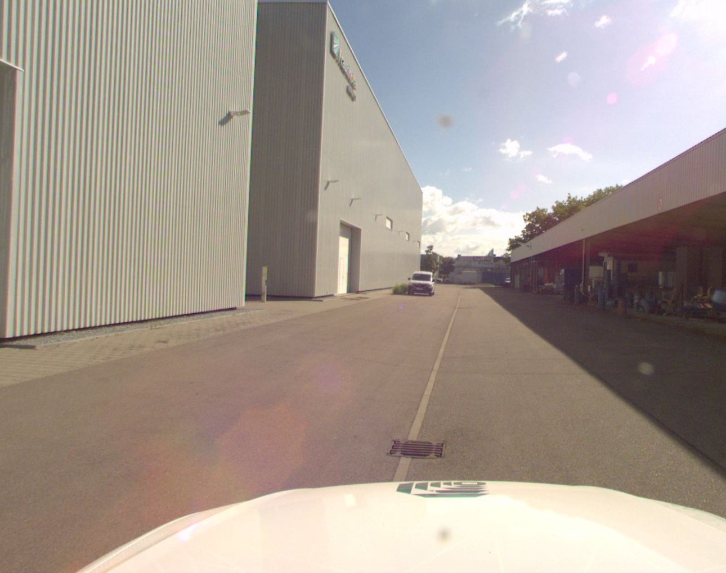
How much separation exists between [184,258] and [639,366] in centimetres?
1117

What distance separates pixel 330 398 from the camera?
681 cm

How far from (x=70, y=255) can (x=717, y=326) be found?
55.6 ft

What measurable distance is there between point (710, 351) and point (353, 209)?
26.0 meters

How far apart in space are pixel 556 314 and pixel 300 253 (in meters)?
12.5

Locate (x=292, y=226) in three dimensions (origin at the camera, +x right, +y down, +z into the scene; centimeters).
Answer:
(-324, -291, 2719)

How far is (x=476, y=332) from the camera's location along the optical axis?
596 inches

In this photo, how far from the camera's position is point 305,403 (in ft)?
21.7

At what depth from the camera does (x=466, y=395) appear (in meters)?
7.12

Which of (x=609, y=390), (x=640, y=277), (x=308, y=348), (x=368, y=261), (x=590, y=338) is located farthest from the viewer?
(x=368, y=261)

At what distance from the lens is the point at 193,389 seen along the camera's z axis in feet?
23.3

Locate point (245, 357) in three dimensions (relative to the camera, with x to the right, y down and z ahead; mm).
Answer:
(-1893, 1176, 9536)

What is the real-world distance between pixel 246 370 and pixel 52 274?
4.36 metres

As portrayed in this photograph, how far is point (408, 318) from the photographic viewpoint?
19217 millimetres

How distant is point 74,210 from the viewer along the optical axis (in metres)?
10.8

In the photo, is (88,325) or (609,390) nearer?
(609,390)

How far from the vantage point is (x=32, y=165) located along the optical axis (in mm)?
9848

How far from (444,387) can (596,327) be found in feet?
34.1

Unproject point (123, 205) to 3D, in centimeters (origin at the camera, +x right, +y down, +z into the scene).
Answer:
(-491, -169, 1219)

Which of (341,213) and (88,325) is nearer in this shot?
(88,325)

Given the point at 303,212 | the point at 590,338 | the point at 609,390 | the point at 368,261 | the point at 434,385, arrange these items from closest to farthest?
the point at 609,390 < the point at 434,385 < the point at 590,338 < the point at 303,212 < the point at 368,261

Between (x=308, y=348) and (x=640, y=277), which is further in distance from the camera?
(x=640, y=277)

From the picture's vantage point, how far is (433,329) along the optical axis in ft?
51.5
